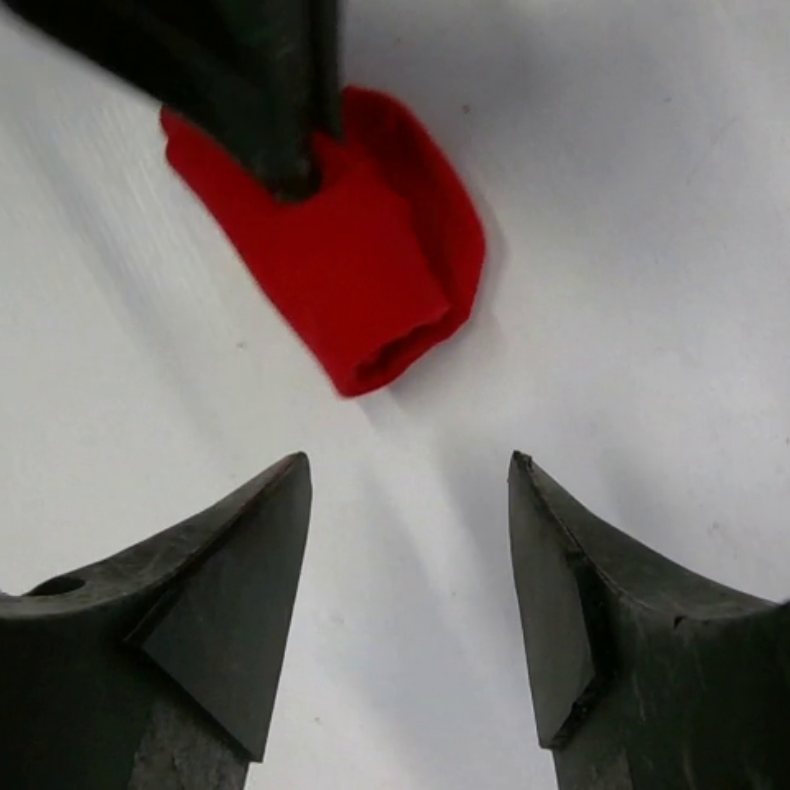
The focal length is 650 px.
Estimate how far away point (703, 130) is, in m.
0.18
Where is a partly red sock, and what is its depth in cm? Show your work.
Position in the image: (371, 264)
Edges: (248, 267), (427, 135)
Span in the image = sqrt((427 - 248)^2 + (267 - 135)^2) = 222 px
Actual span ≈ 6.2 cm
Distance from the camera = focal length * actual span / span in the image = 650 * 6.2 / 222 = 18.2 cm
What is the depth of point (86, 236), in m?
0.22
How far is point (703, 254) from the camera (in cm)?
18.5
